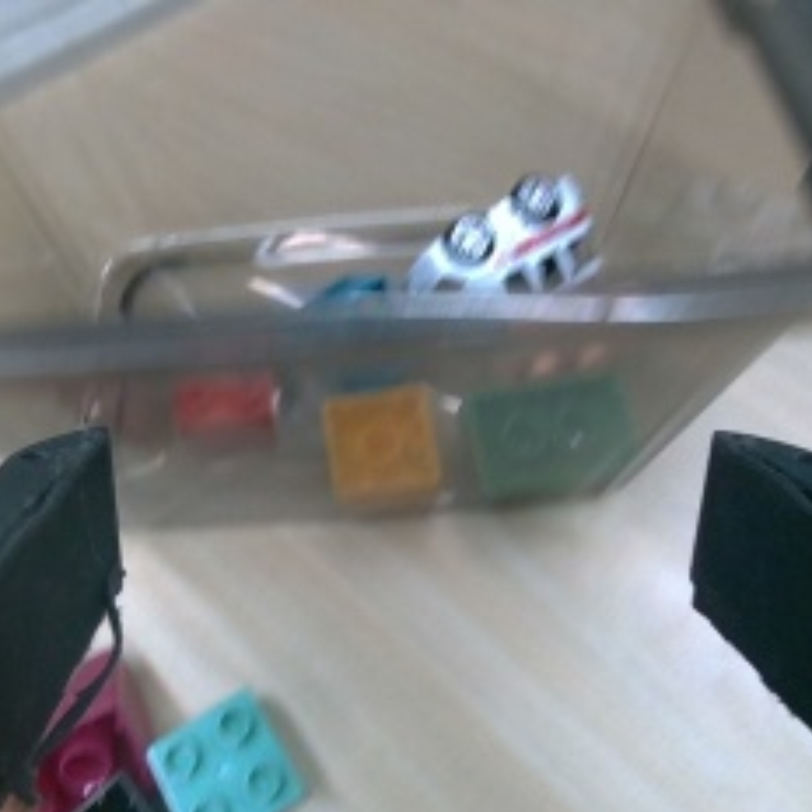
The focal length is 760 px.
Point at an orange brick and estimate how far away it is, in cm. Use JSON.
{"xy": [379, 425], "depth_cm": 18.2}
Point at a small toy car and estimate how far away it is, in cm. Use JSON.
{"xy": [516, 239], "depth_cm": 24.6}
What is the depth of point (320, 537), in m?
0.249
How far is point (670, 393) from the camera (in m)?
0.184
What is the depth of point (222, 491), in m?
0.219
